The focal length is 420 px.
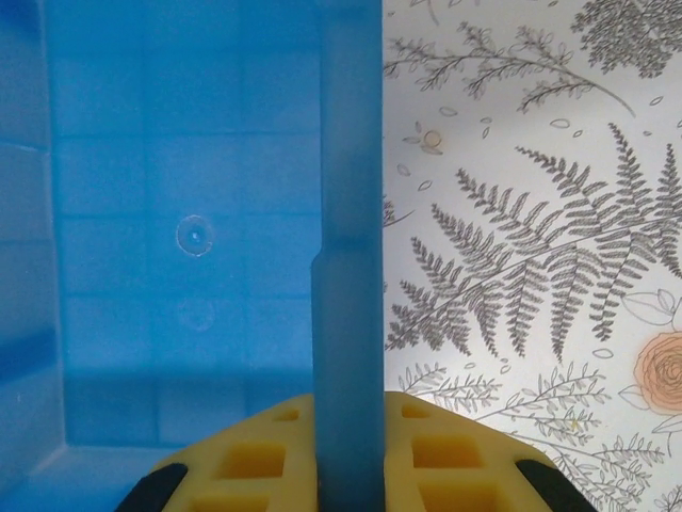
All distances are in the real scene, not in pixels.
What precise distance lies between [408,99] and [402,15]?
0.126ft

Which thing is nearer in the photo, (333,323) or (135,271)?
(333,323)

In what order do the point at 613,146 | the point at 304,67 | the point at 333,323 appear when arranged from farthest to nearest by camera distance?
the point at 613,146, the point at 304,67, the point at 333,323

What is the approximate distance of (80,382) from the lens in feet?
0.59

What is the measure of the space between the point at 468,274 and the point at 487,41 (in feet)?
0.35

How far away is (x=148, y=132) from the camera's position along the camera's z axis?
0.571ft

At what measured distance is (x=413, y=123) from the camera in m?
0.19

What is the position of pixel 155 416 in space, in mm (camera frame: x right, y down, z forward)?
(-82, 70, 179)

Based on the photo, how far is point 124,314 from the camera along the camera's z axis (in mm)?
180

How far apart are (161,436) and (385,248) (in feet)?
0.43

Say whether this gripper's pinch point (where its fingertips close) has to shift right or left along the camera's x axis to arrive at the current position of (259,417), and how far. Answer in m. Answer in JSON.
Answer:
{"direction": "left", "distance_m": 0.017}

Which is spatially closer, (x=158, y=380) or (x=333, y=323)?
(x=333, y=323)

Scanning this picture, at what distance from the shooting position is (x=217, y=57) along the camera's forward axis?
0.17m

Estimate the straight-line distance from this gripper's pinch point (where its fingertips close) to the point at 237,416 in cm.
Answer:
10.3

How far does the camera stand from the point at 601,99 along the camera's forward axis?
0.617 feet

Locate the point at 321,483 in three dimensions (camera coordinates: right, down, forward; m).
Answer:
(-0.004, 0.036, 0.066)

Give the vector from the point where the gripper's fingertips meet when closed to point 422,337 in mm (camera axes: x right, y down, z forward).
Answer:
(36, 3, 105)

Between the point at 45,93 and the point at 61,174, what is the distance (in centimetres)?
3.4

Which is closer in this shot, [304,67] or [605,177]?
[304,67]

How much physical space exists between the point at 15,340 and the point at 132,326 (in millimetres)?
42

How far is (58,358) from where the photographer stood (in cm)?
18.0

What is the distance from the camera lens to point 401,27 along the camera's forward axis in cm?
18.9

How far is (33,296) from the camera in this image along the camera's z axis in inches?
6.77

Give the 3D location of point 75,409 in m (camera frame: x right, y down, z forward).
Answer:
(-0.118, 0.067, 0.180)

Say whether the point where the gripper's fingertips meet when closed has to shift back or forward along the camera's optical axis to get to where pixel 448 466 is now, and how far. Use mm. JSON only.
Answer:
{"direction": "back", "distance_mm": 22}

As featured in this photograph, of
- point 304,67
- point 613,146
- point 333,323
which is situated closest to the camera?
point 333,323

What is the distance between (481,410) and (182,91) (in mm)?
197
